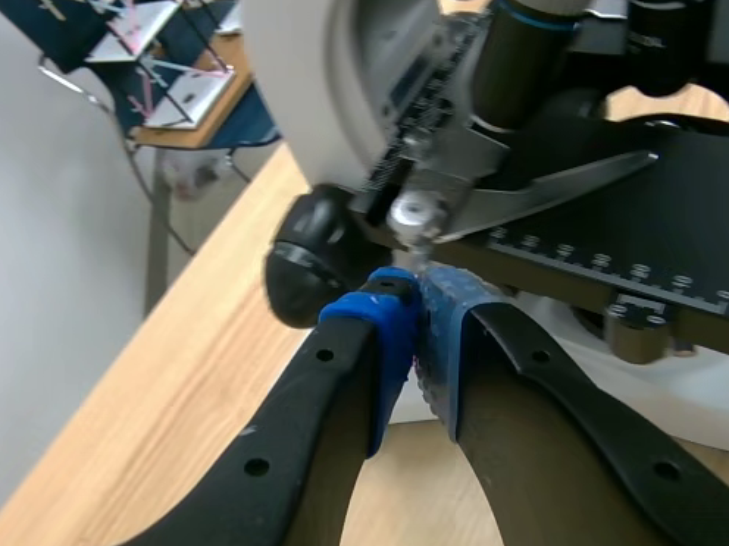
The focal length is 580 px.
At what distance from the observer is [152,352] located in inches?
17.86

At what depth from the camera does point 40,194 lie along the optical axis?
1.285m

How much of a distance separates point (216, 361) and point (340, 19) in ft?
0.987

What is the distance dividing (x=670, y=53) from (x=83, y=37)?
3.944ft

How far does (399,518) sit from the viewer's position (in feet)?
1.040

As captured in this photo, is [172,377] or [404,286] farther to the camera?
[172,377]

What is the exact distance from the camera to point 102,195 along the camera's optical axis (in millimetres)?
1427

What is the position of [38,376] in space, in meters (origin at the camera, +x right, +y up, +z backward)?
(-0.701, -0.223, -1.229)

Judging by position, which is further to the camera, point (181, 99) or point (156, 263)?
point (156, 263)

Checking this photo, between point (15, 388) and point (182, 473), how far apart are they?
100.8cm

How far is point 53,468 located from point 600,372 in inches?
15.48

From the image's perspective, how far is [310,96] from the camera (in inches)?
8.27

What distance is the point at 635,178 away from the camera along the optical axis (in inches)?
6.31

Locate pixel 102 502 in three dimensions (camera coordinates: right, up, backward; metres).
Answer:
(-0.182, -0.160, -0.392)

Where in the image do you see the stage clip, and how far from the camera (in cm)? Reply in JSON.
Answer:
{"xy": [551, 185], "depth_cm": 16.8}

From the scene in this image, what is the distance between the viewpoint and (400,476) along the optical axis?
0.330 m

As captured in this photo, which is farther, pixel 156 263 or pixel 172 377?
pixel 156 263

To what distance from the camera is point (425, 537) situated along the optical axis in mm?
306
